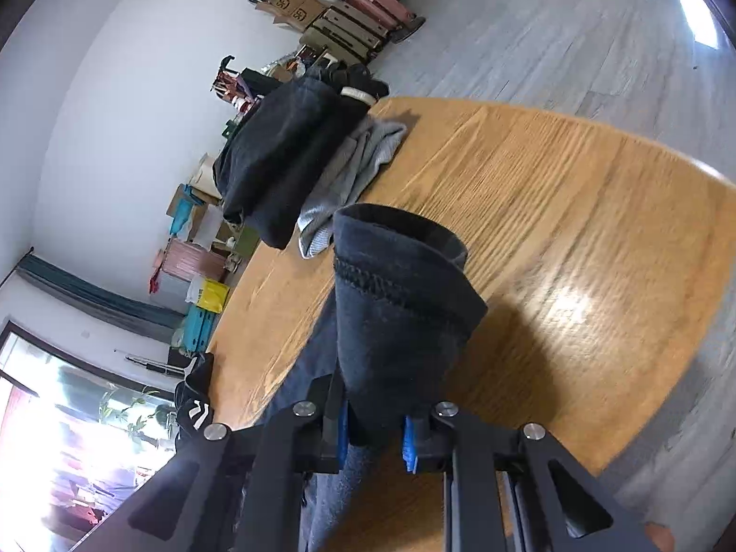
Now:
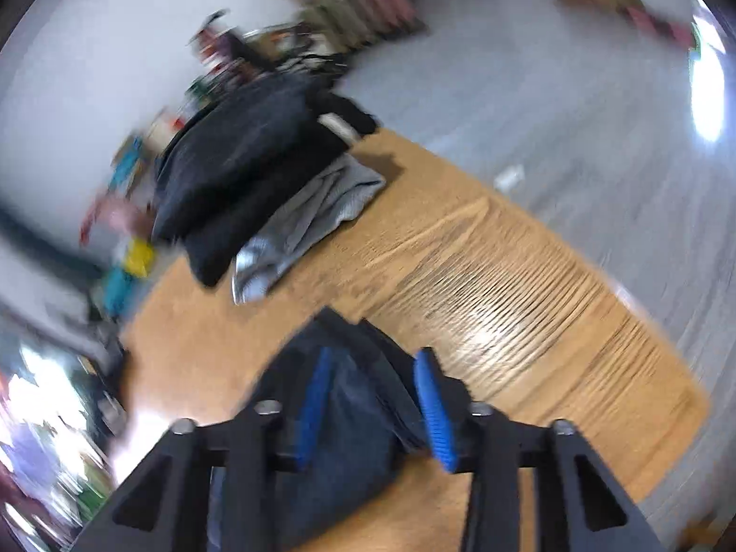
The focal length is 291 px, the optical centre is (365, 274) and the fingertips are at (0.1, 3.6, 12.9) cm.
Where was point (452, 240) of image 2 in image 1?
[465, 143]
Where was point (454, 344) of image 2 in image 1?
[485, 207]
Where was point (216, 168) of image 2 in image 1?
[269, 144]
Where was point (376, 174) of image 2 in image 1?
[398, 124]
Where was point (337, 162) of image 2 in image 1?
[363, 123]
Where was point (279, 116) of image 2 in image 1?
[309, 95]
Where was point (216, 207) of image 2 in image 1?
[274, 177]
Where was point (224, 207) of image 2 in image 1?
[280, 175]
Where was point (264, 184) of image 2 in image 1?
[308, 151]
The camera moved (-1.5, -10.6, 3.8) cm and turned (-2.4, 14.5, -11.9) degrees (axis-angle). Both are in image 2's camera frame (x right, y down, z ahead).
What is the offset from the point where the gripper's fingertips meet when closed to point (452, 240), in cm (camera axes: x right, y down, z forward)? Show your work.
Same point in image 1: (465, 143)
Lens distortion: too large to triangulate
Depth ≈ 25.9 cm
Right of the camera ≈ 8.0 cm
Down from the camera ≈ -3.2 cm
From the fingertips = (right, down, depth) - fingertips = (8.0, -3.2, 25.9) - (0.1, 3.6, 12.9) = (7.9, -6.8, 13.0) cm
If I closed now, would that point be between the fingertips? no
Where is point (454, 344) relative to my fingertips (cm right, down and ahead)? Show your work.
Same point in image 1: (485, 207)
Lens distortion: small
Corrected for the turn = (485, 207) rotated by (2.4, -14.5, 11.9) degrees = (418, 217)
Disparity in y = 217 - 344 = -127 px
Pixels from centre = 217 - 274 = -57 px
Depth = (focal length * move down - pixels from centre * move ahead) / disparity = (291 * (-10.6) - (-57) * 3.8) / (-127) = (-3084.6 - (-216.6)) / (-127) = -2868 / (-127) = 22.6 cm
Right of the camera ≈ 7.3 cm
Down from the camera ≈ 5.7 cm
From the fingertips = (right, down, depth) - fingertips = (7.3, 5.7, 22.6) - (0.1, 3.6, 12.9) = (7.2, 2.1, 9.7) cm
If I closed now, would that point be between the fingertips? no
